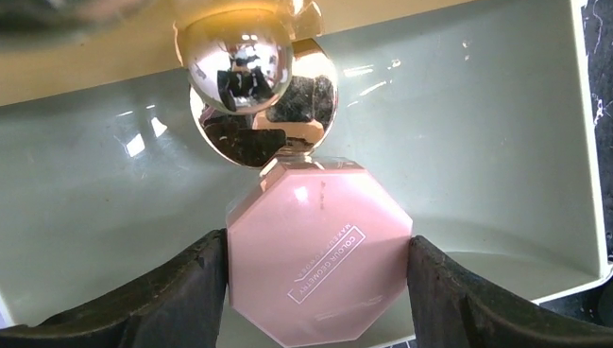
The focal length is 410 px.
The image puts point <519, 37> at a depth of 8.5 inches.
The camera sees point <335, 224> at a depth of 4.9 inches.
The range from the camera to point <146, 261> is 9.2 inches.
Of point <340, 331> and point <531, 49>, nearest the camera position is point <340, 331>.
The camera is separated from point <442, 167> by 9.0 inches.
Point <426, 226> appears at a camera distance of 9.2 inches.
